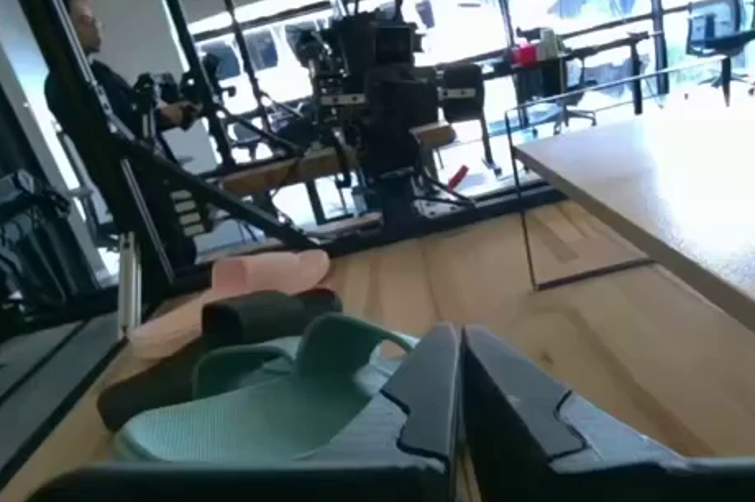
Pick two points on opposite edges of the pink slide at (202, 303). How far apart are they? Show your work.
Physical size ≈ 23.7 cm
Edges: (131, 338), (315, 249)
Size in the image = √((315 - 131)² + (338 - 249)²) = 204 px
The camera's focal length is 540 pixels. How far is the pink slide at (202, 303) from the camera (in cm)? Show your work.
Distance from the camera = focal length · physical size / size in the image = 540 · 23.7 / 204 = 62.7 cm
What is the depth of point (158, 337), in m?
0.58
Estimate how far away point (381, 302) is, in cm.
57.3
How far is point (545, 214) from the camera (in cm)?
71.3
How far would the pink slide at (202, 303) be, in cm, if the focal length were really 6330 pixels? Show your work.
Distance from the camera = focal length · physical size / size in the image = 6330 · 23.7 / 204 = 735.4 cm
